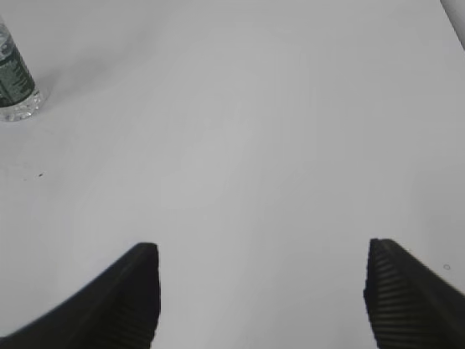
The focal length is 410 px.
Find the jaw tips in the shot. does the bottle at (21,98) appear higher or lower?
higher
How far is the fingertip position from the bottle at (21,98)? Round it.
44 centimeters
